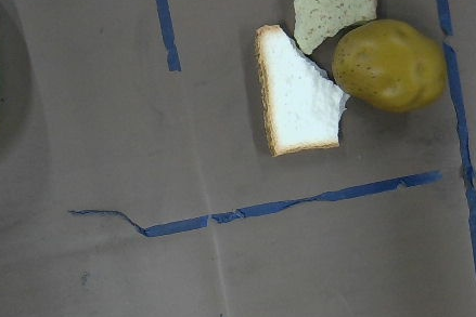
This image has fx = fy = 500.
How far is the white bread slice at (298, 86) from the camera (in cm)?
42.3
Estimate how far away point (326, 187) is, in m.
0.45
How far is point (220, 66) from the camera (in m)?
0.44
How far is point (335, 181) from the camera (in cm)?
44.9
